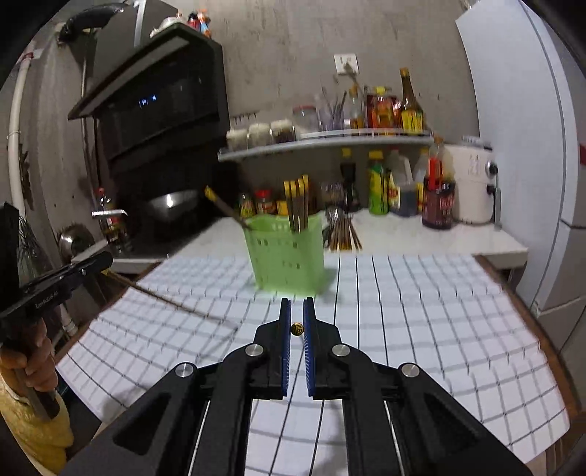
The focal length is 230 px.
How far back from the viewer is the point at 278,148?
72.9cm

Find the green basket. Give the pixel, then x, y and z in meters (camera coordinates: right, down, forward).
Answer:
[285,252], at (-0.018, 0.005, 0.397)

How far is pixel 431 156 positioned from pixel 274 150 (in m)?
0.528

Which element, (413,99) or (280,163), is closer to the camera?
(413,99)

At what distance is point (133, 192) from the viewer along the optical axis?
1.048 metres

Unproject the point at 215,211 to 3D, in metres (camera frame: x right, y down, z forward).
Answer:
(-0.390, -0.185, 1.027)

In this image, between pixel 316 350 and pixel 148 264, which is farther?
pixel 148 264

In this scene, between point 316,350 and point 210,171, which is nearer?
point 316,350

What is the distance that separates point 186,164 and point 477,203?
121.8cm

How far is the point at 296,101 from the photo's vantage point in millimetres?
756

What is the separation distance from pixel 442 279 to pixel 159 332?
57.3 cm

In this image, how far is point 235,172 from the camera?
3.019 ft

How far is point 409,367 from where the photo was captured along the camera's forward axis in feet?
0.223

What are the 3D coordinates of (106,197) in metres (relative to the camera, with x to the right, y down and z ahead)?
(-1.295, -0.360, 1.100)

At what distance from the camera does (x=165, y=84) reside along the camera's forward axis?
70.8 centimetres

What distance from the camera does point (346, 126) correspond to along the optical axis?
27.52 inches

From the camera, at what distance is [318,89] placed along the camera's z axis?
28.18 inches

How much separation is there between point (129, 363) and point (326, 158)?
0.886 metres
